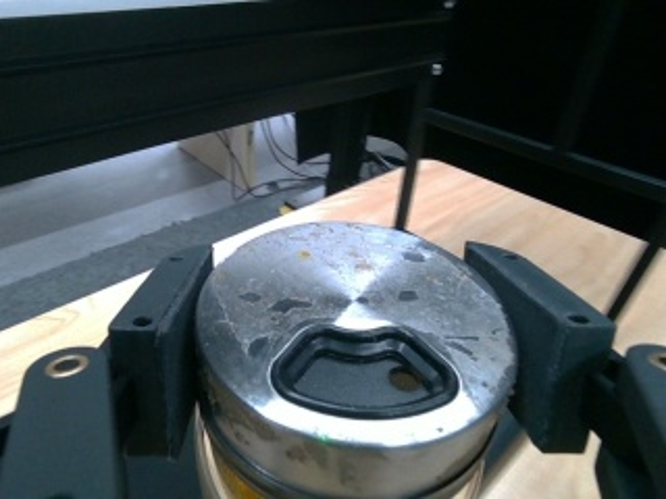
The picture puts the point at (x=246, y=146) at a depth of 5.9 feet.
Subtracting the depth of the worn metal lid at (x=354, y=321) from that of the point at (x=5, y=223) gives 5.3 feet.
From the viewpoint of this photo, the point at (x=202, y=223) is 6.0 feet away.
